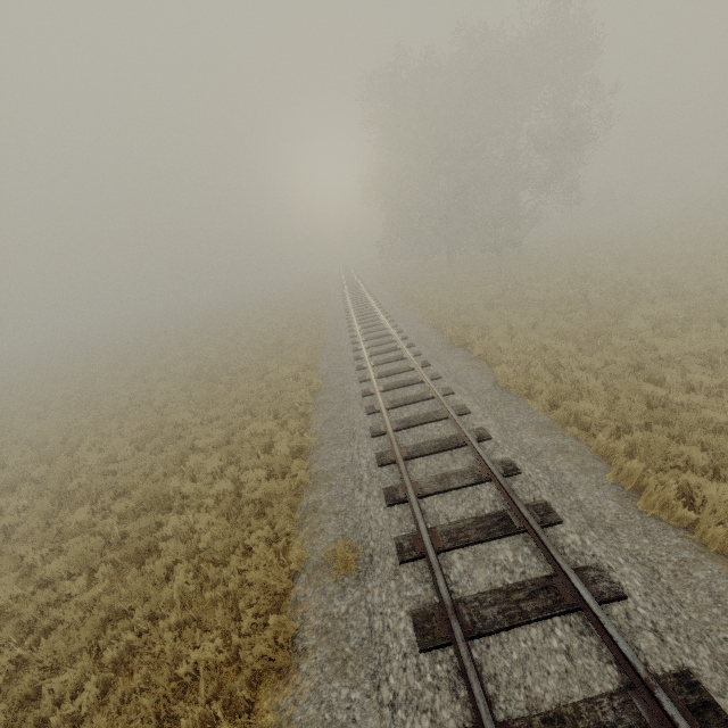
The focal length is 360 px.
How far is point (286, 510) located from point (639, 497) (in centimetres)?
638

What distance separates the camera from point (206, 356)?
22.7m

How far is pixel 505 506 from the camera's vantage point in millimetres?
5926

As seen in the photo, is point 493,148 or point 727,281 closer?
point 727,281

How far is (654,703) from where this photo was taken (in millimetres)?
3307

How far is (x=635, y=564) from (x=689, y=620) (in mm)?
727

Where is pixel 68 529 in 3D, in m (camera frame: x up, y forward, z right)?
(-3.77, 8.30, -6.73)

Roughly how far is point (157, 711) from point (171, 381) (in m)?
15.9

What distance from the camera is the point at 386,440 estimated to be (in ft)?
28.1

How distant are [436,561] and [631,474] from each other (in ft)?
12.1

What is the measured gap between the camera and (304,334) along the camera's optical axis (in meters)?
22.1

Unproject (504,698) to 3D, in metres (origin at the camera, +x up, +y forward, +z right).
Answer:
(-3.35, 3.64, 1.41)

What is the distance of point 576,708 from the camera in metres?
3.42

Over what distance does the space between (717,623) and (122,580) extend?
937 cm

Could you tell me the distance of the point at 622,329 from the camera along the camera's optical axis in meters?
12.0

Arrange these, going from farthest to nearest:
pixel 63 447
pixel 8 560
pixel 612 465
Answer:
pixel 63 447 → pixel 8 560 → pixel 612 465

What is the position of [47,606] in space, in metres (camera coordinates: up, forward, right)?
(-4.41, 6.62, -5.76)

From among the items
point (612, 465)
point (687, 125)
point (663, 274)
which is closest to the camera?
point (612, 465)

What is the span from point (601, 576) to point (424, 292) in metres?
23.1

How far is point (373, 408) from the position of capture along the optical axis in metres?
10.1

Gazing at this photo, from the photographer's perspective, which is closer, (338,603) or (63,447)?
(338,603)

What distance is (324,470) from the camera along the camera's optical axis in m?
8.31

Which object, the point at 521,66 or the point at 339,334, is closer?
the point at 339,334
